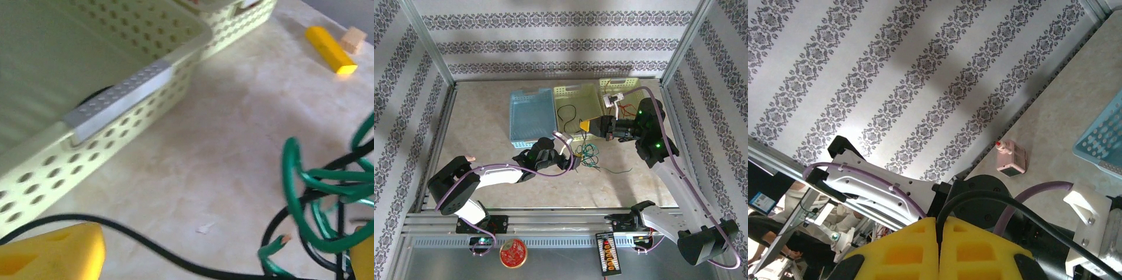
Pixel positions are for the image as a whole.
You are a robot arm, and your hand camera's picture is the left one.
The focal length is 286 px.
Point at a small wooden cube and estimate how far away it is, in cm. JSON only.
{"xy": [352, 37], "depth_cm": 44.9}
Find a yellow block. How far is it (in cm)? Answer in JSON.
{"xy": [329, 50], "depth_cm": 40.6}
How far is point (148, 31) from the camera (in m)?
0.273
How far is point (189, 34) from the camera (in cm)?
24.9
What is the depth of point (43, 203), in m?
0.185
